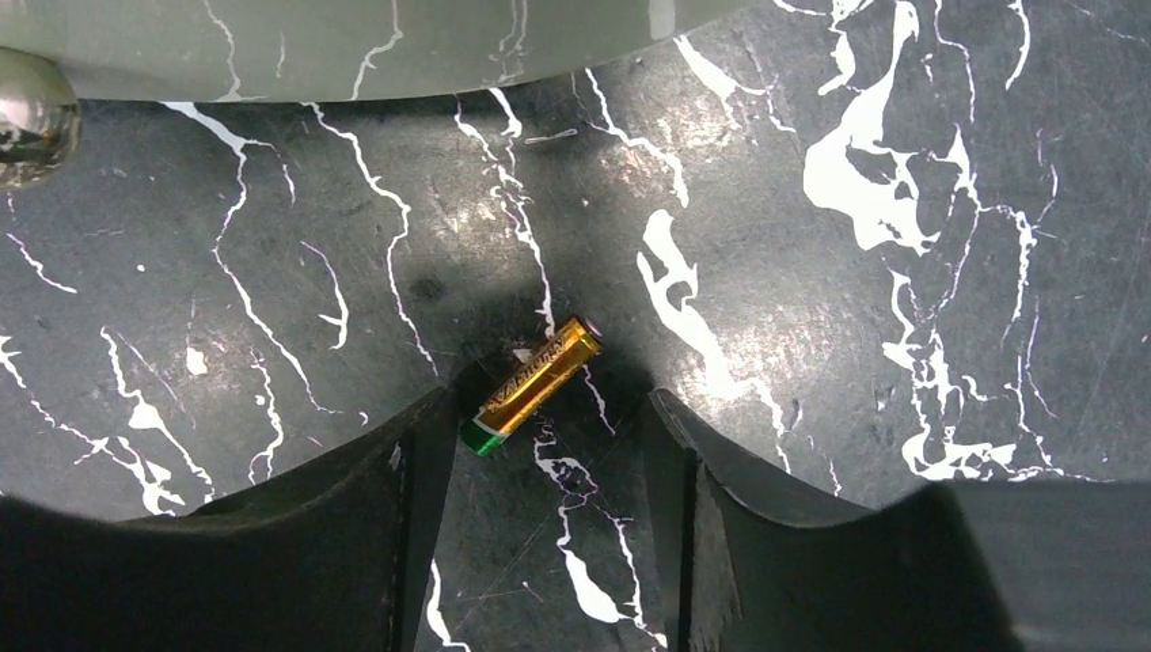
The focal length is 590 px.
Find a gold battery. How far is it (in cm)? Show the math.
Location: (573, 345)
Opposite edges: (467, 445), (592, 327)
Size in pixels = sqrt((592 - 467)**2 + (445 - 327)**2) = 172 px
Physical size ~ 4.4 cm
Distance = focal length * physical size / size in pixels = 590 * 4.4 / 172 = 15.1 cm
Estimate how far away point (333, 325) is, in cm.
14.8
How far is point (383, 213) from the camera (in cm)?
14.3
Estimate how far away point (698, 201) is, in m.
0.14
